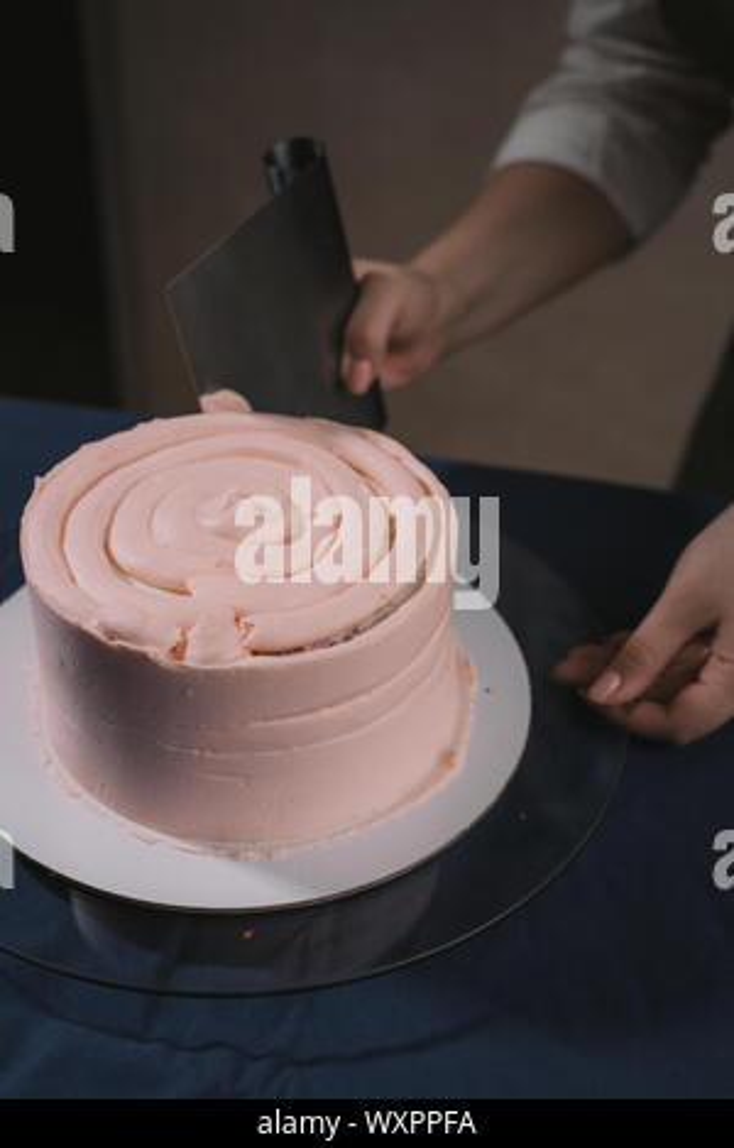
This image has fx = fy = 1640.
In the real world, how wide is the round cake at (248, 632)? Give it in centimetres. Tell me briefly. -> Approximately 18.2 centimeters.
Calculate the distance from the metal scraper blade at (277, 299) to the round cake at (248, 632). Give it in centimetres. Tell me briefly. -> Roughly 19.6 centimeters in a straight line.
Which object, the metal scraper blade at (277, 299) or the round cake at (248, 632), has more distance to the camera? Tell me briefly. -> The metal scraper blade is the farther one.
